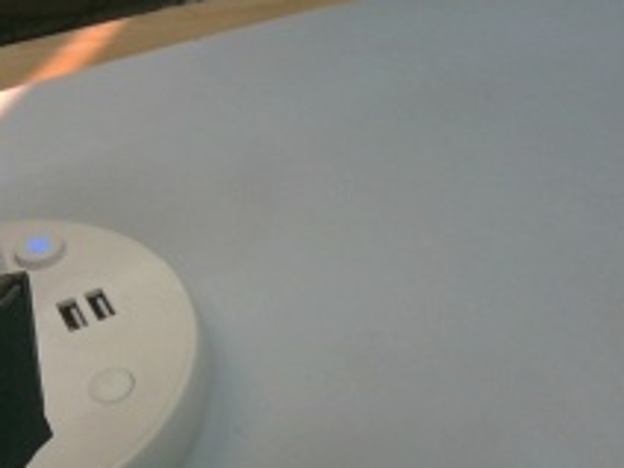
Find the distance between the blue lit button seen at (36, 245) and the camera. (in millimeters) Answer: The blue lit button seen at (36, 245) sits about 199 mm away.
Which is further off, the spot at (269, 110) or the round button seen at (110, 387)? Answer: The spot at (269, 110), by depth.
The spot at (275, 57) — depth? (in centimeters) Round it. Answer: It's about 38 cm away.
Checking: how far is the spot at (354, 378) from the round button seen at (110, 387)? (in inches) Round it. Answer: Just about 3 in.
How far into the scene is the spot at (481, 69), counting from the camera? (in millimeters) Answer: 393 mm from the camera.
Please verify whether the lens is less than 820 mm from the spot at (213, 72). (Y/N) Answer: Y.
